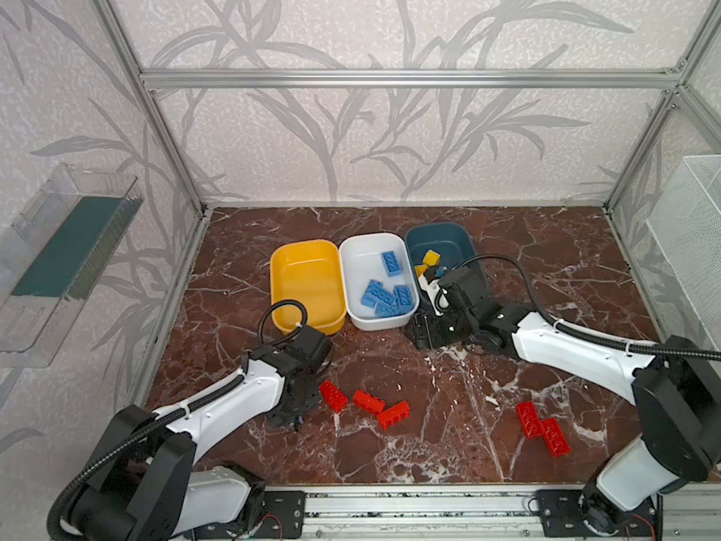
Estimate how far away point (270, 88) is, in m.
1.004
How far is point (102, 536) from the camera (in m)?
0.413
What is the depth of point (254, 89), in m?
1.005
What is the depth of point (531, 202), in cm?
126.7
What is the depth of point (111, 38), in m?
0.867
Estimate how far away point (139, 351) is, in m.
0.997
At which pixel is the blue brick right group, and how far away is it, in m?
(391, 261), 1.074 m
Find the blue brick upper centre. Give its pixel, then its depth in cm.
(382, 310), 100.4 cm
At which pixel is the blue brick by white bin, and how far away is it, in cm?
(403, 294), 100.9 cm
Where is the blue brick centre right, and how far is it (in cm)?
(375, 292), 99.2 cm
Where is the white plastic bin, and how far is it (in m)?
(362, 261), 1.094 m
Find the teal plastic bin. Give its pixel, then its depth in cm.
(454, 242), 112.5 cm
